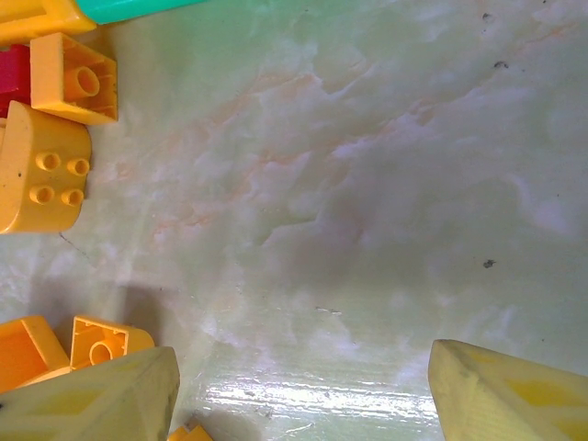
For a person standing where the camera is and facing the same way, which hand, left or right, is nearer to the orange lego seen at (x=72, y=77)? left
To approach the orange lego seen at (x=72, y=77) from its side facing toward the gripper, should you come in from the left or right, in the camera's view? right
